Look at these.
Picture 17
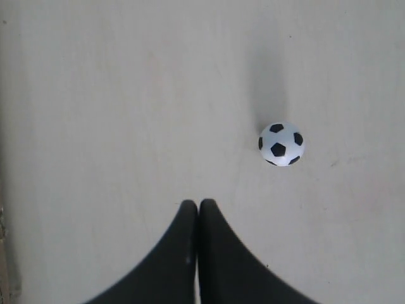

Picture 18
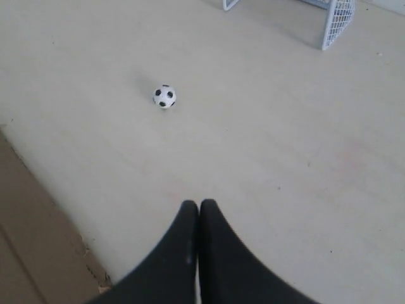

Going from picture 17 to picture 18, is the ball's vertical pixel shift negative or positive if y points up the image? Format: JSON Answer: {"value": "positive"}
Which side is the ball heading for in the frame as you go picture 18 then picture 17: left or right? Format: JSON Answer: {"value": "right"}
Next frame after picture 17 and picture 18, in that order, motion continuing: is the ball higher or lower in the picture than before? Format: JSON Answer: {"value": "higher"}
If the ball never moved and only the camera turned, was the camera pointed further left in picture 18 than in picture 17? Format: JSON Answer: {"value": "no"}
